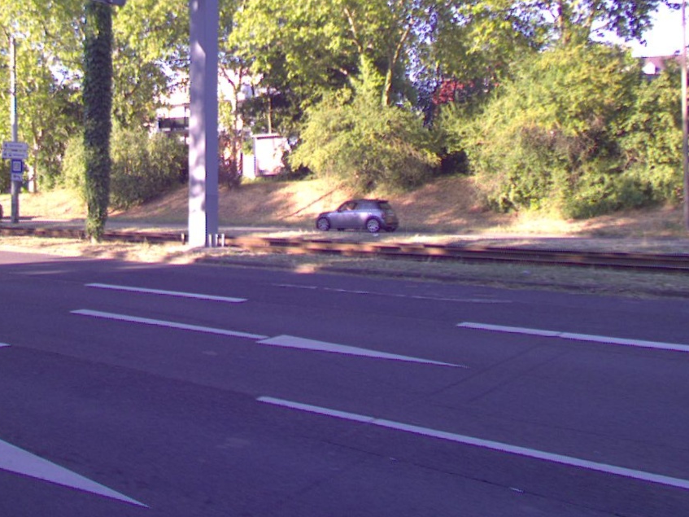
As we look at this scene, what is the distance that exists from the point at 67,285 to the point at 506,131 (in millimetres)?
31163

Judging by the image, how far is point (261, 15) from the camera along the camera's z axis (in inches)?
1647

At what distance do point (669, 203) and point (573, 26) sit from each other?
26.6ft

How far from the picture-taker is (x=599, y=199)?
3726 cm

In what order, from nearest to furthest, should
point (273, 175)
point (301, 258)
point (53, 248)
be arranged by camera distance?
point (301, 258) → point (53, 248) → point (273, 175)

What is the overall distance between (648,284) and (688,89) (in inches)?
1308

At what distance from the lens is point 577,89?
35.4 meters

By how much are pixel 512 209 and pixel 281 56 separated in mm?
20029

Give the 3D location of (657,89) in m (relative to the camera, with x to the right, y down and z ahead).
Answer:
(13.29, -7.17, 37.51)

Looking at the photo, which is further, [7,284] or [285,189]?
[285,189]

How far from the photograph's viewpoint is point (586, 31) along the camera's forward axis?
118 ft

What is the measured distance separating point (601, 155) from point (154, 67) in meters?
29.9

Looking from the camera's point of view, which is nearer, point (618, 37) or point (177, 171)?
point (618, 37)

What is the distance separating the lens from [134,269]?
1313 centimetres

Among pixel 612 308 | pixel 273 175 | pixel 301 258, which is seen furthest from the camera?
pixel 273 175

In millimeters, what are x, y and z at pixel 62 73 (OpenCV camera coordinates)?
(-22136, -14049, 60575)

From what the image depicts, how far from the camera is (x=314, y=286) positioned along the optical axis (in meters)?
11.0

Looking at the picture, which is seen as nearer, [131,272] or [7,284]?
[7,284]

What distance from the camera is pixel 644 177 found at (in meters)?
36.6

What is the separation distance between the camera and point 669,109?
120 ft

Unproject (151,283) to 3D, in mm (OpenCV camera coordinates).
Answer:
(-2665, 356, 11051)

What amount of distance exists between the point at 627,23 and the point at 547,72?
7859 millimetres

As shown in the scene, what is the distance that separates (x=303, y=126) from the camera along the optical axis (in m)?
52.7
